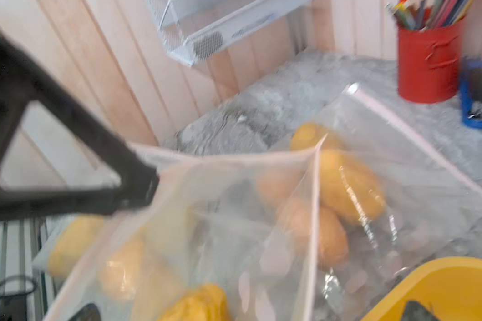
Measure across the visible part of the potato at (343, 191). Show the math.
True size: about 5.9 cm
Endpoints: (330, 208), (365, 165)
Size in pixels = sqrt((365 - 330)^2 + (208 - 165)^2) = 55 px
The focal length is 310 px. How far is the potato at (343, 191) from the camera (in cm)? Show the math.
Distance = focal length * true size / size in pixels = 310 * 5.9 / 55 = 33.3 cm
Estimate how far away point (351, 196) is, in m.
0.33
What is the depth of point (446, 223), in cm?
33.9
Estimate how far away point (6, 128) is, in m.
0.11
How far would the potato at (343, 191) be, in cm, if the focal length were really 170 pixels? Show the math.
Distance = focal length * true size / size in pixels = 170 * 5.9 / 55 = 18.2 cm
